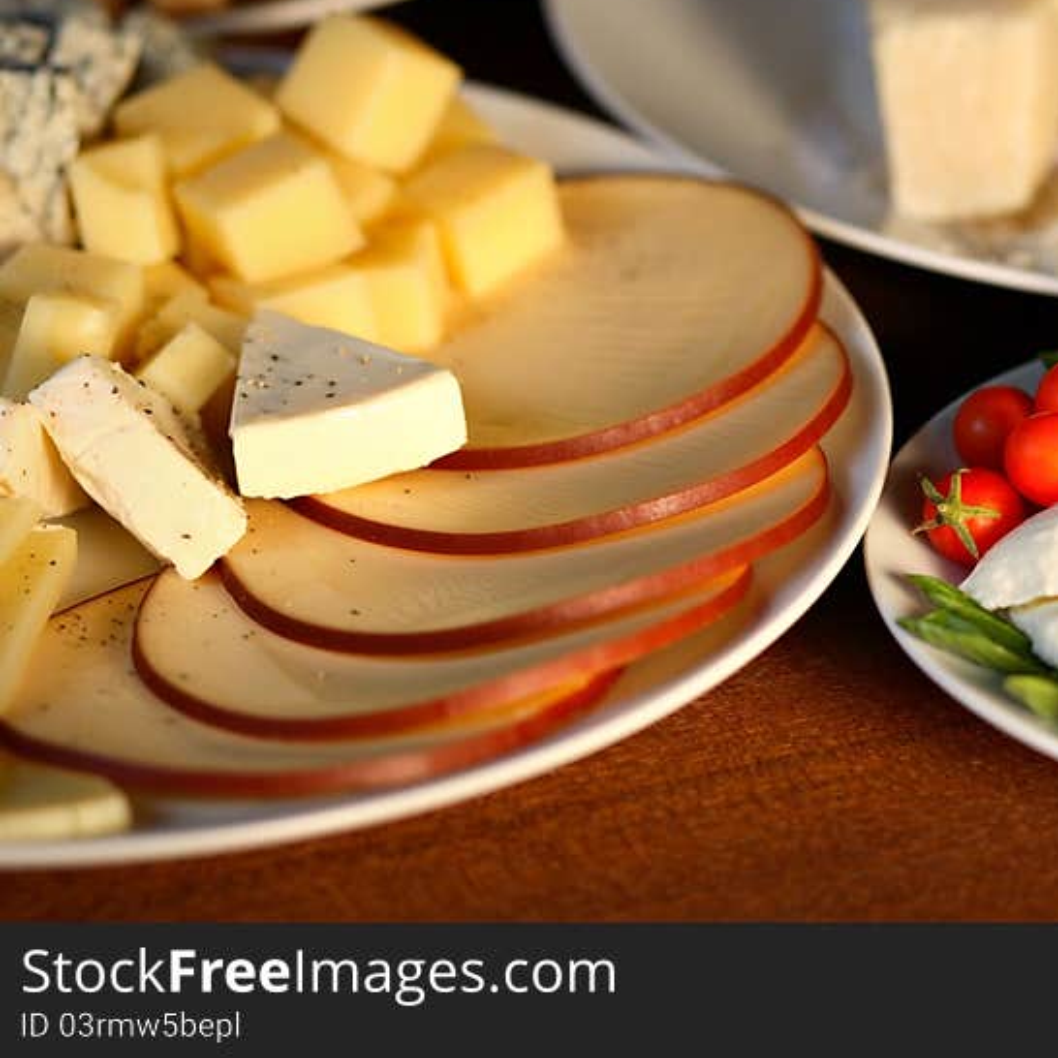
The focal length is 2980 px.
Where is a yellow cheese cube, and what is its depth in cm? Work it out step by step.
Pixel: (270, 210)
Opposite edges: (179, 198), (355, 221)
Size in the image = sqrt((355 - 179)^2 + (221 - 198)^2) = 177 px
Physical size ≈ 4.2 cm
Depth = focal length * physical size / size in the image = 2980 * 4.2 / 177 = 70.7 cm
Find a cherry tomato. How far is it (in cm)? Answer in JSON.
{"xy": [1053, 458], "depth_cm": 64.0}
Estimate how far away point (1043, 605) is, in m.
0.60
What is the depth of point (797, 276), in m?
0.72
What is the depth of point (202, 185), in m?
0.71
